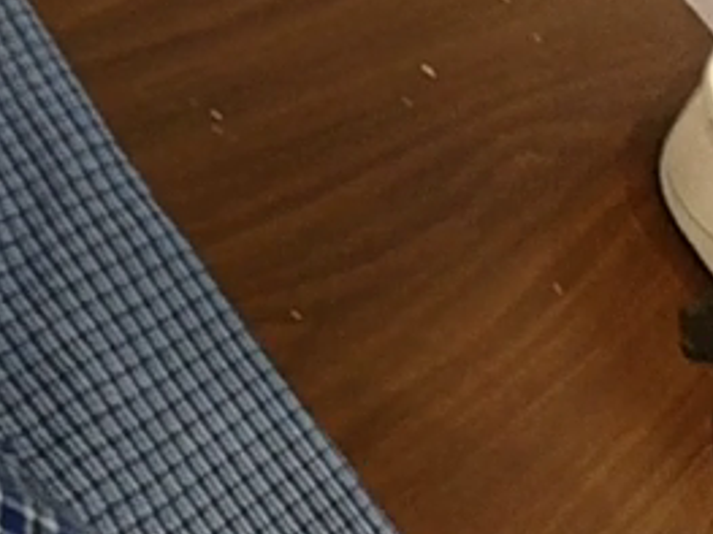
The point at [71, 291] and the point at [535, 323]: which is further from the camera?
The point at [535, 323].
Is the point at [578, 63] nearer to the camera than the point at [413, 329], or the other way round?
The point at [413, 329].
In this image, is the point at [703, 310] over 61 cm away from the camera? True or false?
False.
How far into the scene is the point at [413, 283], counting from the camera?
40.6 cm.
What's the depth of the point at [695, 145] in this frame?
48.6 cm.
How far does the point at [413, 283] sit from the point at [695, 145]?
19.8 cm.
